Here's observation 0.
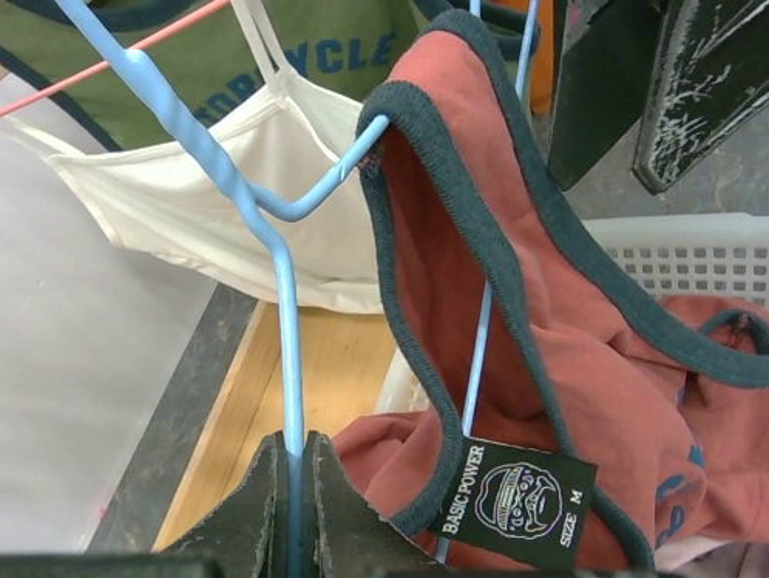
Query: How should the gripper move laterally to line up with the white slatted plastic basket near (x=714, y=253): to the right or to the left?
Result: right
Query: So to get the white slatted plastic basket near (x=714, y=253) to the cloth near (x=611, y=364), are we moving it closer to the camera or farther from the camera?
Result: closer
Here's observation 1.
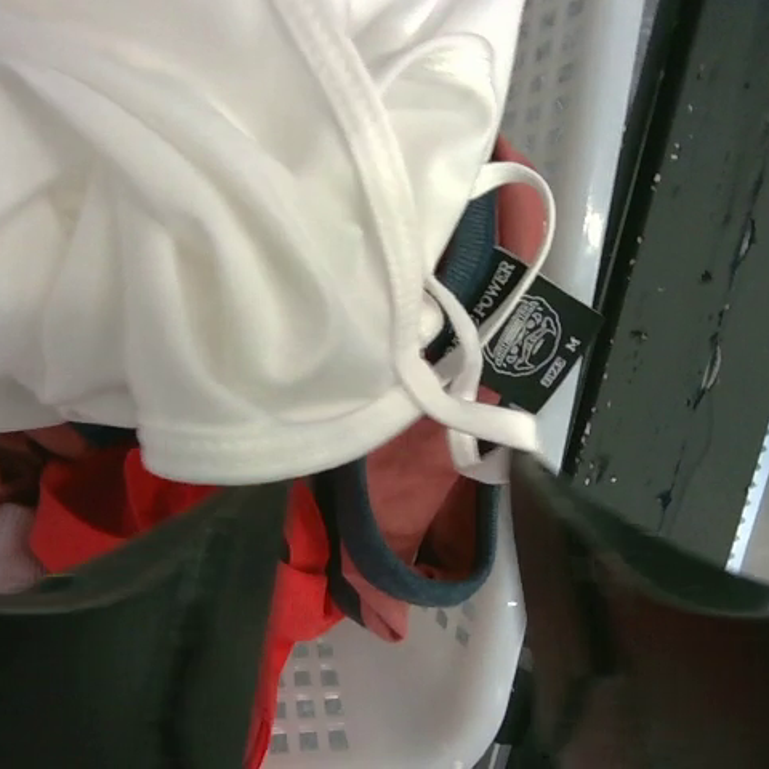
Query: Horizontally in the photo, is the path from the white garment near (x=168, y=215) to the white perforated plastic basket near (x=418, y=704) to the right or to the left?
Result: right
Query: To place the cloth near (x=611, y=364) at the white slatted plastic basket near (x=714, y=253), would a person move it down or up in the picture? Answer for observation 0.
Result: up
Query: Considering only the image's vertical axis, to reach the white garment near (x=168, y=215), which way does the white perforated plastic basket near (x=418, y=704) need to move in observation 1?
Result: up
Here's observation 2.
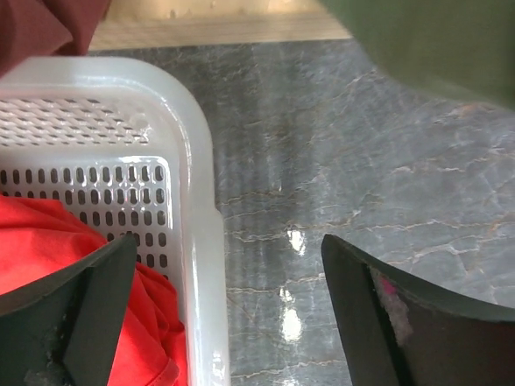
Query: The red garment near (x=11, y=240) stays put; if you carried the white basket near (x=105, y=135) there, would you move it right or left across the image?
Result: left
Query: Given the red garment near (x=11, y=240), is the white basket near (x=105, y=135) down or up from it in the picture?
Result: up
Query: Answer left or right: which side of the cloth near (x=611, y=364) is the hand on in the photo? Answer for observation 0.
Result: left
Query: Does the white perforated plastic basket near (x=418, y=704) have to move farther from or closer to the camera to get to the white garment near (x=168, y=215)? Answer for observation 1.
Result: closer
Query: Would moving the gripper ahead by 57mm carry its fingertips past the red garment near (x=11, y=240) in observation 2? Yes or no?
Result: Yes.
